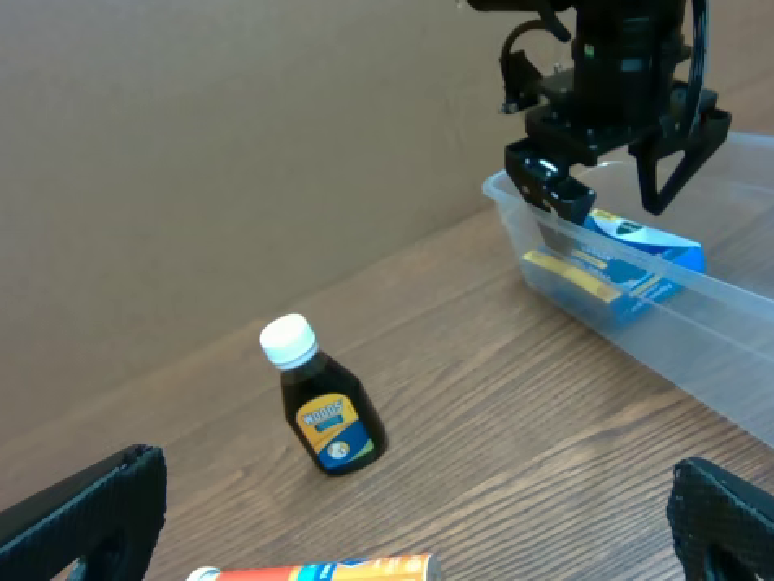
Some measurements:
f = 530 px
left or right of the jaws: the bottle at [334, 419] Left.
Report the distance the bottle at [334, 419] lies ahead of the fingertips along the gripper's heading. Approximately 18.7 centimetres.
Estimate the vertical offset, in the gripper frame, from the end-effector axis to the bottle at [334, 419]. 14.3 centimetres down.
